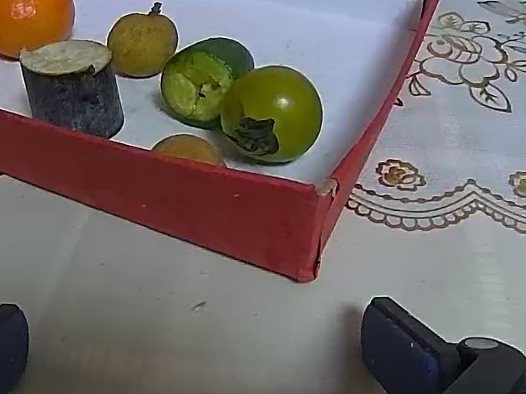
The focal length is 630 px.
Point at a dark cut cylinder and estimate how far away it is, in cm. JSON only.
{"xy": [69, 79], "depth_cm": 21.0}
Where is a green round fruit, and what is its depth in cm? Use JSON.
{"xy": [272, 106], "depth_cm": 19.9}
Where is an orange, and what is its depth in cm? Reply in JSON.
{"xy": [24, 12], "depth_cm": 26.9}
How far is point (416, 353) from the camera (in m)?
0.109
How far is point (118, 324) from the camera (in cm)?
16.5
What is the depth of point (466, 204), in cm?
20.1
